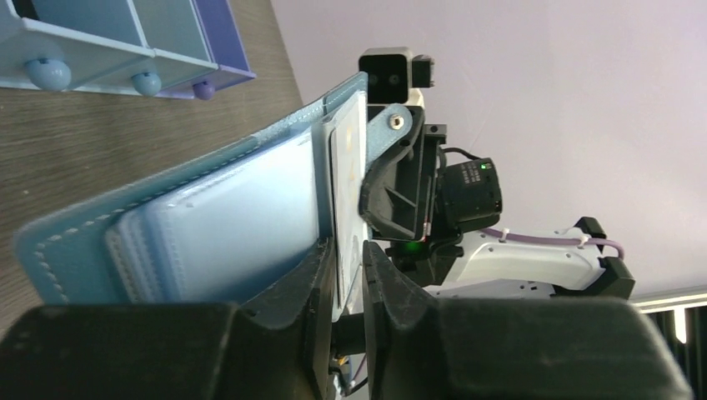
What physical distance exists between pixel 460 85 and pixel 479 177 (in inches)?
17.71

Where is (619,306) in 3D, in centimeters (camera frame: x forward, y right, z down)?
(3.5, 2.6, 1.0)

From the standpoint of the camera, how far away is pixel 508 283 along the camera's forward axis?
0.509 m

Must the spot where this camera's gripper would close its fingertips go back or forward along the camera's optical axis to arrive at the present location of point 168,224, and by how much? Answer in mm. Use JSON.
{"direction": "back", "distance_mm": 72}

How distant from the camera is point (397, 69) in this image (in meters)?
0.291

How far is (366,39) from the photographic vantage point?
0.714 meters

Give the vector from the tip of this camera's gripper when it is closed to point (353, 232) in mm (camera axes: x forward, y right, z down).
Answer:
(32, 3, -3)

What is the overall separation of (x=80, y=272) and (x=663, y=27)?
0.912 metres

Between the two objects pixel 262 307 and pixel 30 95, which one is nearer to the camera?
pixel 262 307

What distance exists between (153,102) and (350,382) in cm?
51.2

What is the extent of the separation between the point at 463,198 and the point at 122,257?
302 millimetres

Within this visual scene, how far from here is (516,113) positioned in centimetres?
72.4

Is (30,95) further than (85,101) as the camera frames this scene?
No

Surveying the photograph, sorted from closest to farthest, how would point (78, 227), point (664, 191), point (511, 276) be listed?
point (78, 227) < point (511, 276) < point (664, 191)

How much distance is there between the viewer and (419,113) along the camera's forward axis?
0.266 meters

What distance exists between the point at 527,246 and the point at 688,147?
573mm

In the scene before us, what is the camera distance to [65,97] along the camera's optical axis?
24.2 cm

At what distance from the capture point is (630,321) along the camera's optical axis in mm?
33

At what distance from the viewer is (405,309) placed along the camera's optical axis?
76 millimetres

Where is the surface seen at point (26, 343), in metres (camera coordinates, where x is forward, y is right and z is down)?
(0.032, -0.029, 0.013)

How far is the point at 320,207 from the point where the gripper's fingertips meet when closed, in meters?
0.022

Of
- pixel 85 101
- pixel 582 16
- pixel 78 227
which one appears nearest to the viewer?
pixel 78 227

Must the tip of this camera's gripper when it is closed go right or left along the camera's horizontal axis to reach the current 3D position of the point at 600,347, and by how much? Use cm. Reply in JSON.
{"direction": "right", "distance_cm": 2.5}

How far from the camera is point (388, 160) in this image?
224 millimetres

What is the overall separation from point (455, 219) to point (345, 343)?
0.315 m

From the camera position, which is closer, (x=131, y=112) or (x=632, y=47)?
(x=131, y=112)

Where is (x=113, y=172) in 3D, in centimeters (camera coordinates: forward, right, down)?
(26.6, -17.9, -2.2)
